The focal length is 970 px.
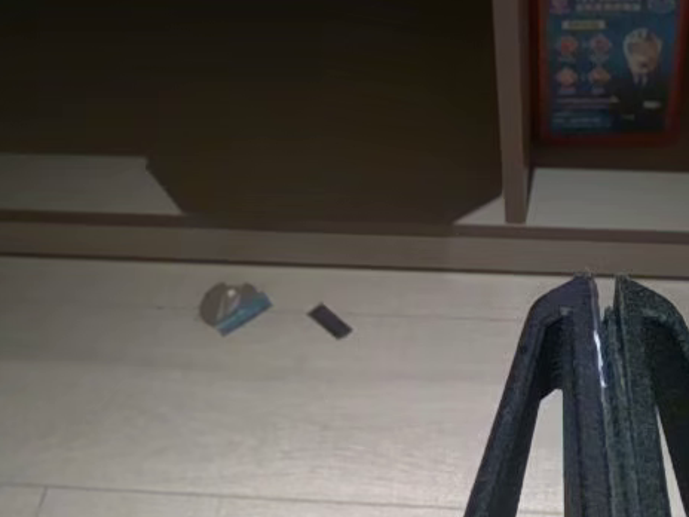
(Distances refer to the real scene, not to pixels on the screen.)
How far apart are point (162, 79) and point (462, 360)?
44.6cm

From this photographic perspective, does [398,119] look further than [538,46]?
Yes

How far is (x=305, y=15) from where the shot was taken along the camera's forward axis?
43.59 inches

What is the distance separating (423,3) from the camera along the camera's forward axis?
1088 millimetres

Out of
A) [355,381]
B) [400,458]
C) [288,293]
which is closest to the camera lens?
[400,458]

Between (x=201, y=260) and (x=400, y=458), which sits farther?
(x=201, y=260)

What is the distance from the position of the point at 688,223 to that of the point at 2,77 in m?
0.736

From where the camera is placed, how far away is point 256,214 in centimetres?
95.4

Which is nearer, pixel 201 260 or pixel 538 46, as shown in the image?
pixel 538 46

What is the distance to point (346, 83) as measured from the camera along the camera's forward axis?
1.035m

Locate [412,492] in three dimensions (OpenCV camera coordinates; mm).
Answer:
(58, 200, 820)

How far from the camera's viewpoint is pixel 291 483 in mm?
846

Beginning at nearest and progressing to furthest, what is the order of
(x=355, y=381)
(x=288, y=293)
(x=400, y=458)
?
(x=400, y=458) → (x=355, y=381) → (x=288, y=293)

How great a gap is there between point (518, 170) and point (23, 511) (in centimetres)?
52.3

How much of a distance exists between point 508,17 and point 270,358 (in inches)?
15.52

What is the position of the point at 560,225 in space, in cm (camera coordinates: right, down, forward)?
(20.1, -3.2, 88.5)

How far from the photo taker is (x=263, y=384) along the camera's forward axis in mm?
917

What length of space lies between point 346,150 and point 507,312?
8.92 inches

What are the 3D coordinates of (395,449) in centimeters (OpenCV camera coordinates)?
(4.6, 16.8, 84.9)

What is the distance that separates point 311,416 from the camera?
0.886 m

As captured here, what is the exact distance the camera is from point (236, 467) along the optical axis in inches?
34.12

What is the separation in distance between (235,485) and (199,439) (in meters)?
0.060

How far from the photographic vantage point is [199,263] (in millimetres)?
1019
